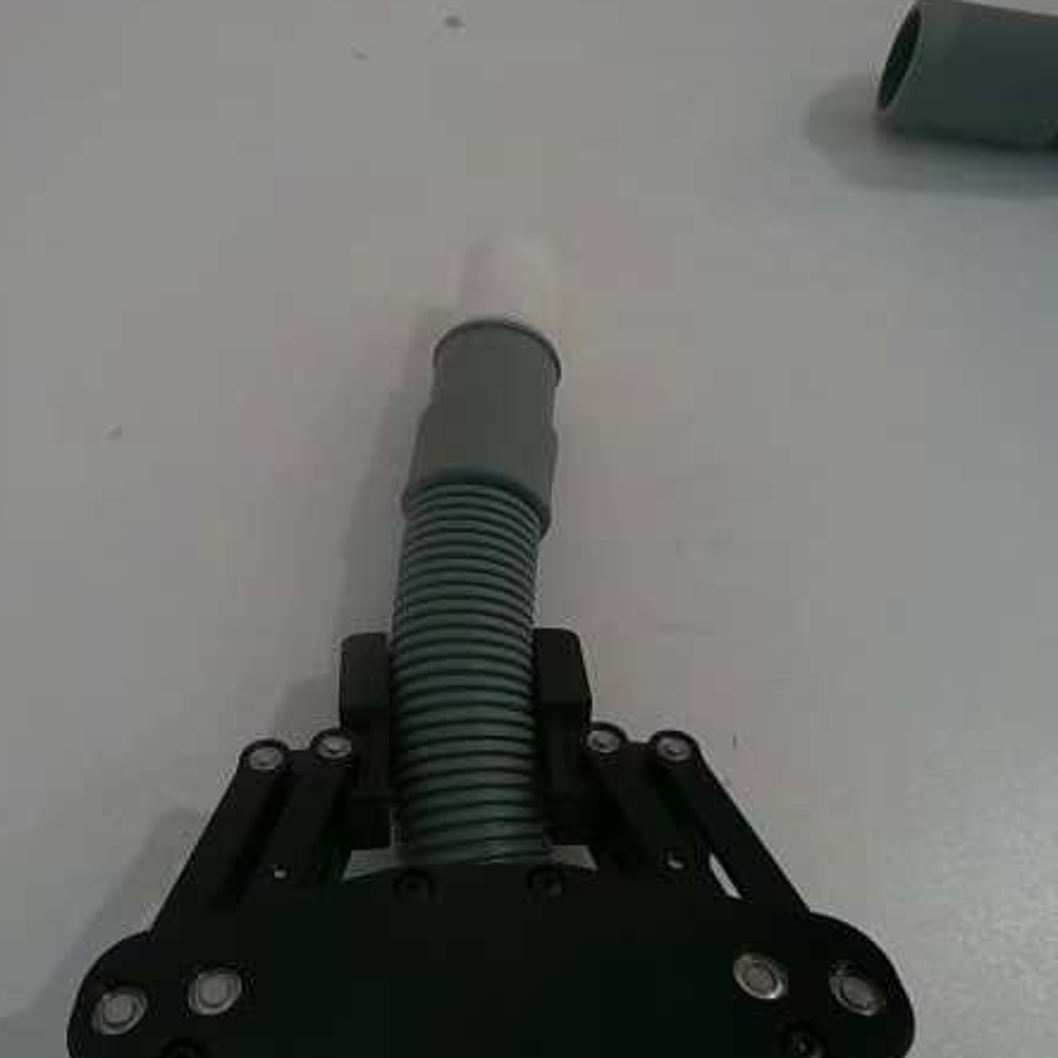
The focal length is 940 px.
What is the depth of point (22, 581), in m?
0.16
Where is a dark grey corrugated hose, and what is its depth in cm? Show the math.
Pixel: (466, 610)
Opposite edges: (396, 589), (534, 593)
Apparent span = √((534 − 396)² + (593 − 589)²) = 138 px
Physical span ≈ 2.2 cm
Depth = focal length × physical span ÷ apparent span = 940 × 2.2 ÷ 138 = 15.0 cm
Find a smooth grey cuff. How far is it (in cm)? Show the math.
Pixel: (488, 428)
Opposite edges: (427, 408), (557, 437)
Apparent span = √((557 − 427)² + (437 − 408)²) = 133 px
Physical span ≈ 2.3 cm
Depth = focal length × physical span ÷ apparent span = 940 × 2.3 ÷ 133 = 16.3 cm
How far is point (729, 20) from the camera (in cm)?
26.7
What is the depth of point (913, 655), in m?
0.15
